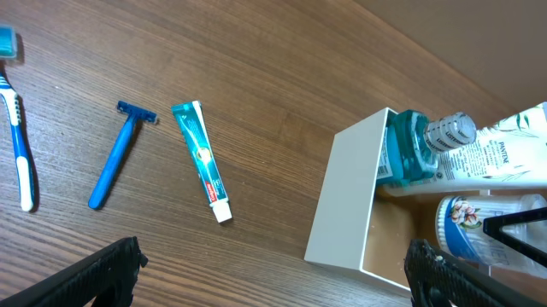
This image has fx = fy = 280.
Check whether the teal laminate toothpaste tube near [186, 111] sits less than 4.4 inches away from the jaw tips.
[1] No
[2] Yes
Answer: [1]
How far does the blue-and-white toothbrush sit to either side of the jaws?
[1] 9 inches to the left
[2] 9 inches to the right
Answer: [1]
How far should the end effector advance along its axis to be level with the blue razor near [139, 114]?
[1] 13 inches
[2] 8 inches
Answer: [2]
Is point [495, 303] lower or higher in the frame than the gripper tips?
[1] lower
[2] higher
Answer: [1]
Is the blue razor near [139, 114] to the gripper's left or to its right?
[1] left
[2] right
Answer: [1]
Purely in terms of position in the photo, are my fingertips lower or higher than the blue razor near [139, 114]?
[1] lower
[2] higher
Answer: [1]
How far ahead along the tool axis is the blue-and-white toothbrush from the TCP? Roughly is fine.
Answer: 5 inches
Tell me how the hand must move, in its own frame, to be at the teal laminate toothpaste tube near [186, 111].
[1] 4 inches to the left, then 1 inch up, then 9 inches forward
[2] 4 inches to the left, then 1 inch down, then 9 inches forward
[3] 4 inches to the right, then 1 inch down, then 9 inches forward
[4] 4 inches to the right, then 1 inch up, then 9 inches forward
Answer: [2]
